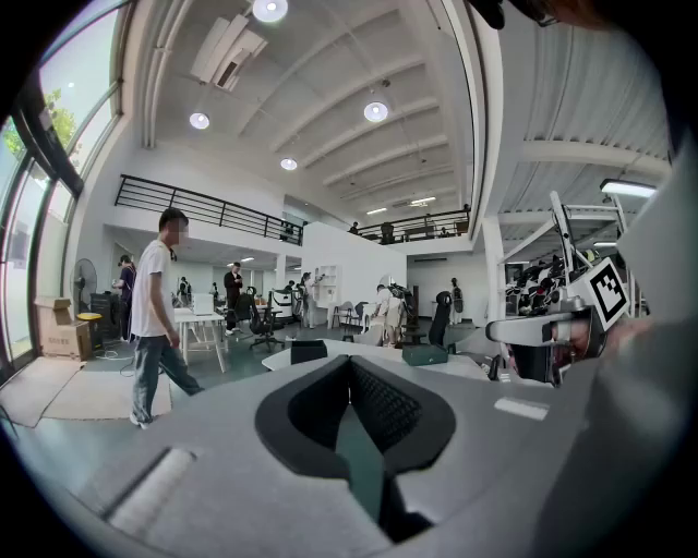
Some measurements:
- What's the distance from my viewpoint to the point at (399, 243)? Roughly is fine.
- 5.4 m
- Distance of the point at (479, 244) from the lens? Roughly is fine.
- 3.8 m
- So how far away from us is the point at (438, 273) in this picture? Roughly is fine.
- 5.5 m
